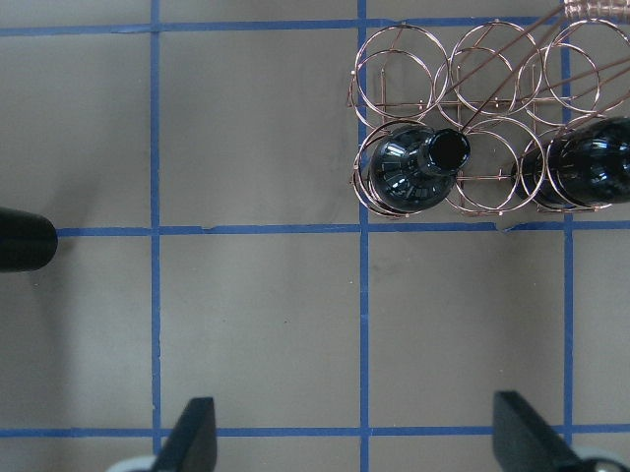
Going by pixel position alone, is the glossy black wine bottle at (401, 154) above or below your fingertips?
The glossy black wine bottle at (401, 154) appears above the fingertips in the 2D image.
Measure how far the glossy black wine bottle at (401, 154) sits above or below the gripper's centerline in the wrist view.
0.103 m up in the wrist view.
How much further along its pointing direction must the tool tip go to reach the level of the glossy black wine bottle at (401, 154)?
That'd be 0.204 m.
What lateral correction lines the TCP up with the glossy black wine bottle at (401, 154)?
Approximately 0.052 m to the right.
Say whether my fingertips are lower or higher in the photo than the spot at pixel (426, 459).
The fingertips are higher in the photo.
